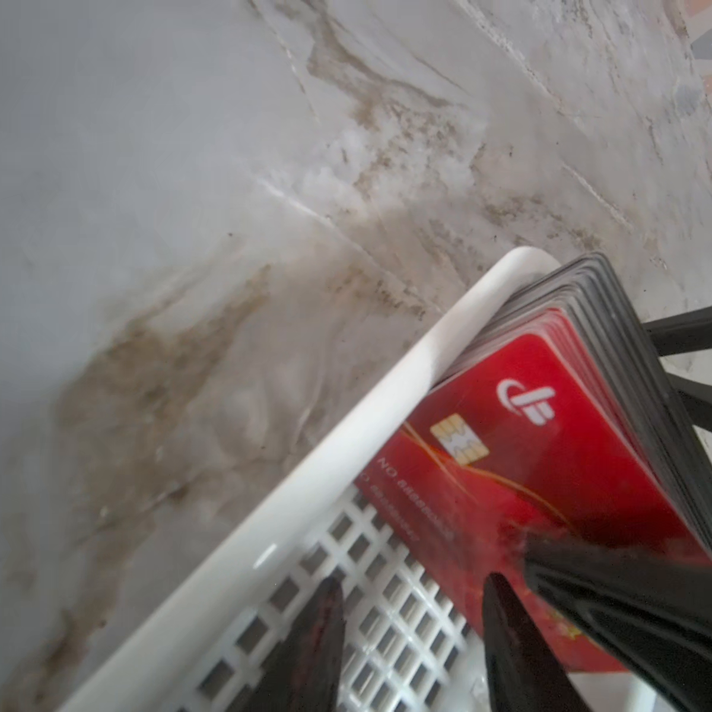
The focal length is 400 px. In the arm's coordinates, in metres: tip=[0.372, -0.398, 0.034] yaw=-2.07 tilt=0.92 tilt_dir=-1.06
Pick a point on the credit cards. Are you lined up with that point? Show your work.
Credit cards: at (527, 470)
Where the gripper would land if lowered straight down: (385, 586)
Gap right in the image ≈ 0.007 m
Gap up in the image ≈ 0.028 m
Image right, in the arm's axes = (cos(yaw), sin(yaw)) = (cos(-2.07), sin(-2.07)) = (-0.479, -0.878)
Image up, in the arm's axes = (-sin(yaw), cos(yaw)) = (0.878, -0.479)
Move = gap right · image right + gap up · image up = 0.007 · (-0.479, -0.878) + 0.028 · (0.878, -0.479) = (0.021, -0.020) m
New position = tip + move = (0.372, -0.398) + (0.021, -0.020) = (0.393, -0.418) m
Length of the move = √(0.021² + (-0.020)²) = 0.029 m
Lined up (within 0.02 m)? 0.029 ≥ 0.02, so no
